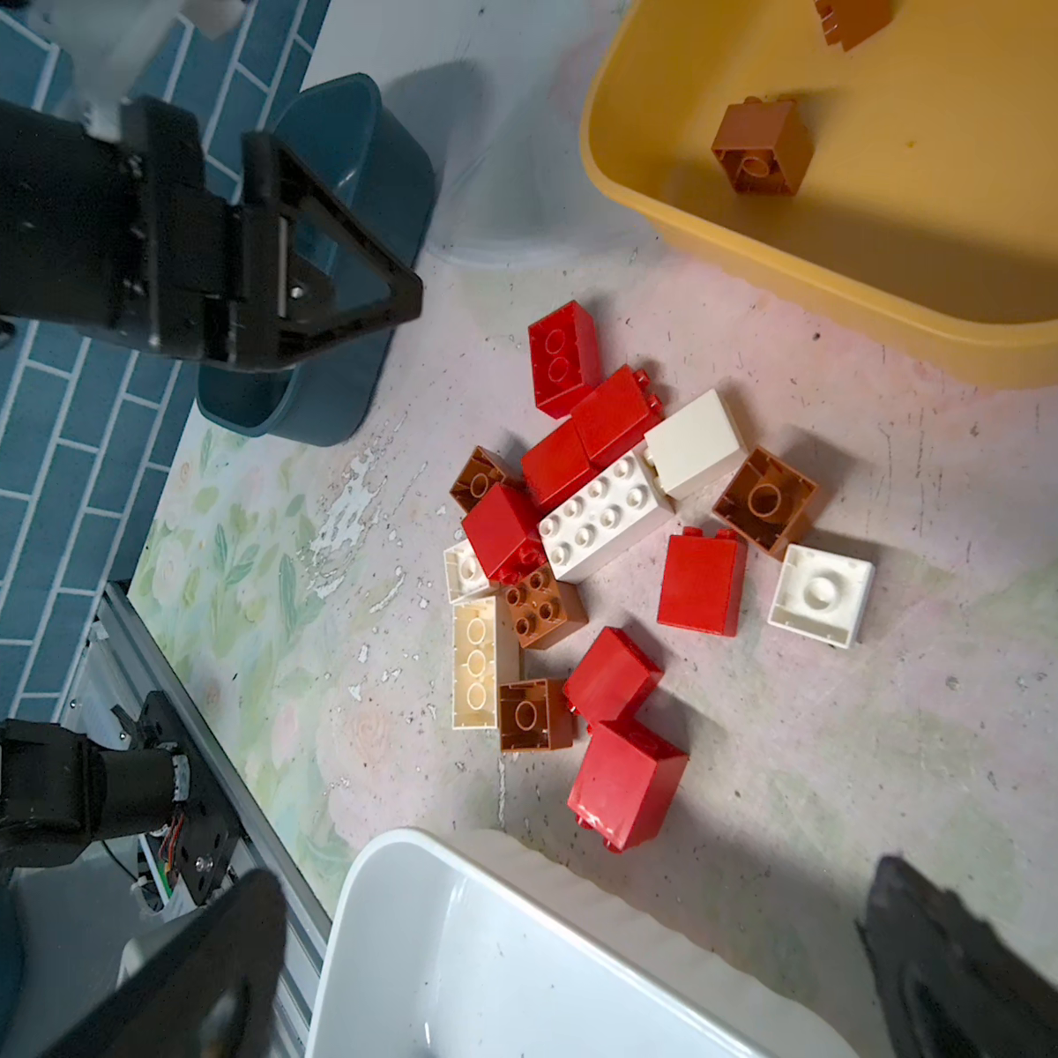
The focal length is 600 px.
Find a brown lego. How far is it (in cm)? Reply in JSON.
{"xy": [765, 497], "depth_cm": 25.3}
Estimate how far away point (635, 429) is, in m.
0.300
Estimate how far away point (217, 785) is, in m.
0.470
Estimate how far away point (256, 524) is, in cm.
51.9
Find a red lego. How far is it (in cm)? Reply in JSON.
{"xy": [706, 560], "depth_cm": 26.0}
